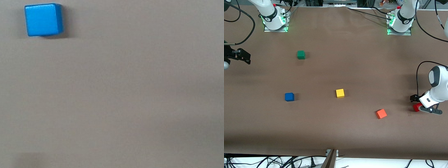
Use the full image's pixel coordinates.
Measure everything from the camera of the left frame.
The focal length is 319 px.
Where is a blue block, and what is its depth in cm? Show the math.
Location: (43, 19)
Edges: (26, 21), (62, 18)
Size in the image = √((62 - 26)² + (21 - 18)²) = 36 px
True size ≈ 5.9 cm
Depth = focal length × true size / size in the image = 319 × 5.9 / 36 = 52.3 cm
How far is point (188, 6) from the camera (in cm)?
55.0
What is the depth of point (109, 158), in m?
0.60
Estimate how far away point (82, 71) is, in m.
0.57
